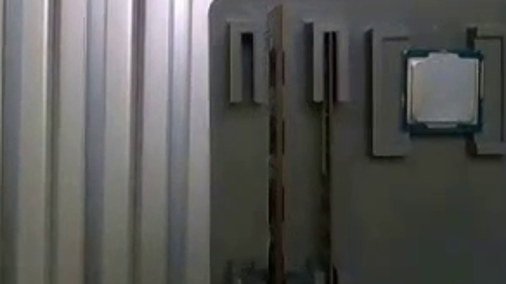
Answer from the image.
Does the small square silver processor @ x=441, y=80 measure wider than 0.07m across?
No
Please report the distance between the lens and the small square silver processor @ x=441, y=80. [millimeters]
Approximately 303mm.
